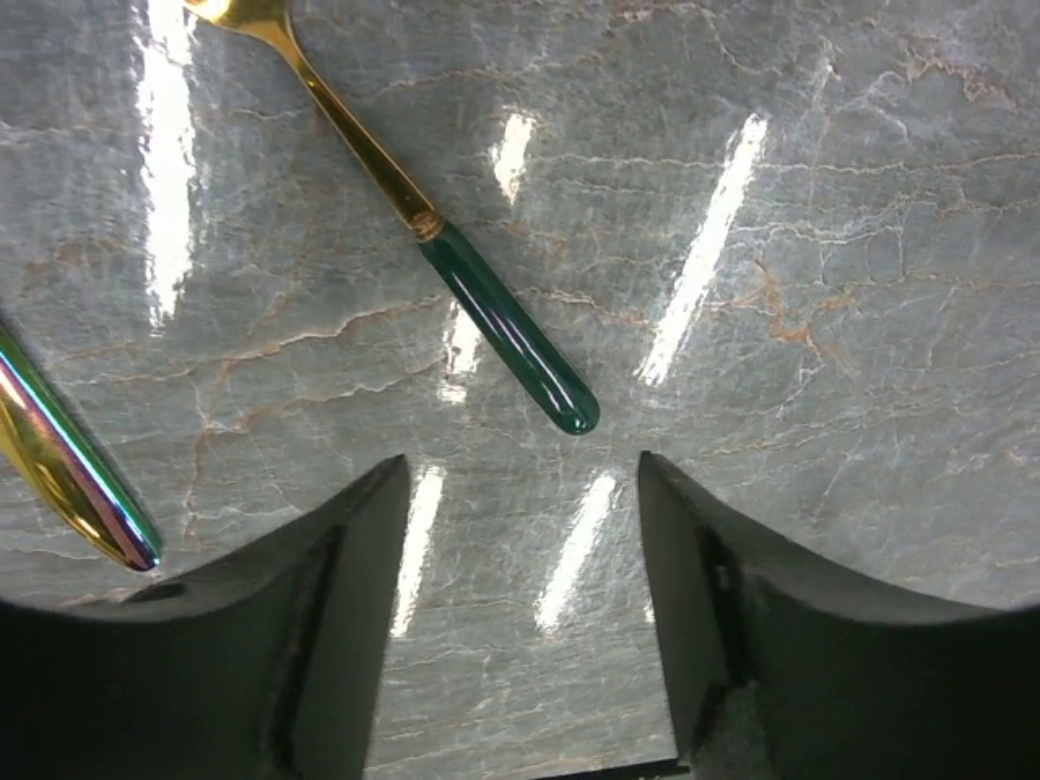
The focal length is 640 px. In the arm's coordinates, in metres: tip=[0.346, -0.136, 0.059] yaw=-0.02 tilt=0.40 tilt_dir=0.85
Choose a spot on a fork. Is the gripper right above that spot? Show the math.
Fork: pixel (489, 307)
Going straight down, the gripper lands at: (479, 365)
Offset right in the image ≈ 0.003 m
Offset up in the image ≈ 0.022 m
Image right, in the arm's axes = (cos(yaw), sin(yaw)) = (cos(-0.02), sin(-0.02)) = (1.000, -0.020)
Image up, in the arm's axes = (-sin(yaw), cos(yaw)) = (0.020, 1.000)
Move = offset right × image right + offset up × image up = 0.003 × (1.000, -0.020) + 0.022 × (0.020, 1.000) = (0.003, 0.022) m
Target = tip + move = (0.346, -0.136) + (0.003, 0.022) = (0.349, -0.114) m
Distance to move = √(0.003² + 0.022²) = 0.022 m
Lined up (within 0.02 m)? 0.022 ≥ 0.02, so no
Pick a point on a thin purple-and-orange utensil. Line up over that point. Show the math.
Thin purple-and-orange utensil: pixel (64, 465)
Going straight down, the gripper lands at: (479, 365)
Offset right in the image ≈ -0.115 m
Offset up in the image ≈ -0.010 m
Image right, in the arm's axes = (cos(yaw), sin(yaw)) = (cos(-0.02), sin(-0.02)) = (1.000, -0.020)
Image up, in the arm's axes = (-sin(yaw), cos(yaw)) = (0.020, 1.000)
Move = offset right × image right + offset up × image up = -0.115 × (1.000, -0.020) + (-0.010) × (0.020, 1.000) = (-0.115, -0.008) m
Target = tip + move = (0.346, -0.136) + (-0.115, -0.008) = (0.231, -0.144) m
Distance to move = √((-0.115)² + (-0.008)²) = 0.115 m
Lined up already (within 0.02 m)? 0.115 ≥ 0.02, so no
